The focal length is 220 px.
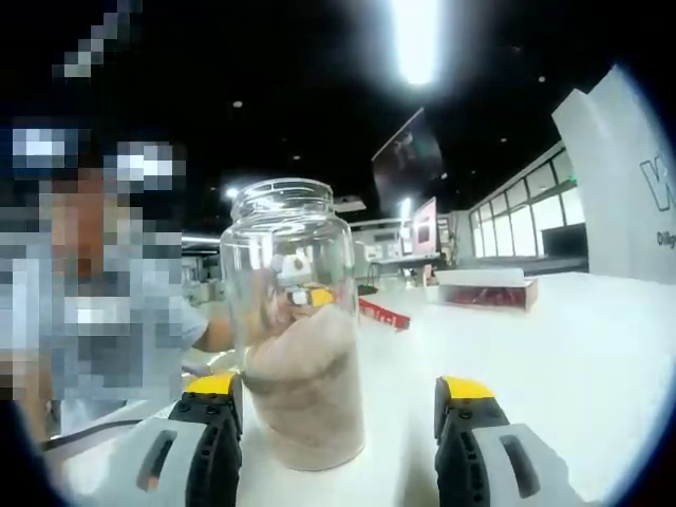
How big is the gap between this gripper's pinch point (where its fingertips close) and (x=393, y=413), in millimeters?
73

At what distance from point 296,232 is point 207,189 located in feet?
13.20

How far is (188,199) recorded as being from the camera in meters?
3.22

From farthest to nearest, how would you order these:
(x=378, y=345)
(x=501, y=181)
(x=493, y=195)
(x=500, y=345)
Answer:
(x=493, y=195) > (x=501, y=181) > (x=378, y=345) > (x=500, y=345)

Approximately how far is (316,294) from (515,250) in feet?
17.69

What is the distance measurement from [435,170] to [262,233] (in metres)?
0.88

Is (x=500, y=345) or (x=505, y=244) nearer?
(x=500, y=345)

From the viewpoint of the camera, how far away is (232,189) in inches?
133.40

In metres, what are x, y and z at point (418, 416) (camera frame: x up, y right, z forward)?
(-0.113, 0.064, 0.144)

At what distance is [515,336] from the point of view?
0.792 feet

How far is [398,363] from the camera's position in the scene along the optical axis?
0.25 m

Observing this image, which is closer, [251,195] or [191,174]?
[251,195]

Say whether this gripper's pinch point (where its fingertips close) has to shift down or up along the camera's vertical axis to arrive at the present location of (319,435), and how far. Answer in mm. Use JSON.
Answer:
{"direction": "down", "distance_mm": 33}

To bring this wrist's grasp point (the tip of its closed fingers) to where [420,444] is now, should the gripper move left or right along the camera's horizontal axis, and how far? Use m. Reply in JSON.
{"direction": "right", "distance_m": 0.045}

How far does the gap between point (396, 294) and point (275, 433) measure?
2.371 ft

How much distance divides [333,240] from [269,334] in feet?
0.17

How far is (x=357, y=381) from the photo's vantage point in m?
0.12

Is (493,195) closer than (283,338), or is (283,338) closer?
(283,338)

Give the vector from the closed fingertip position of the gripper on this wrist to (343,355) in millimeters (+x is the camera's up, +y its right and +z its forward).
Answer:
(15, -8, -21)

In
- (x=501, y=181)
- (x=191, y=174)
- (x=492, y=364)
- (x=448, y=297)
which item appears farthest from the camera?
(x=501, y=181)

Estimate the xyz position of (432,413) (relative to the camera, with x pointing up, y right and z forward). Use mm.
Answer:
(-112, 76, 143)

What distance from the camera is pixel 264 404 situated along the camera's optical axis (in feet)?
0.33

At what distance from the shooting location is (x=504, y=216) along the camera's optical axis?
400.8 centimetres

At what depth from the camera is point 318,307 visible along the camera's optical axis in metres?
0.10

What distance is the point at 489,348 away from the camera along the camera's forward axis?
23.4cm

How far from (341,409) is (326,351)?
0.126 ft

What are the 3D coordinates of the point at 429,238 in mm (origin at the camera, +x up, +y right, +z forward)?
(165, 409, 933)
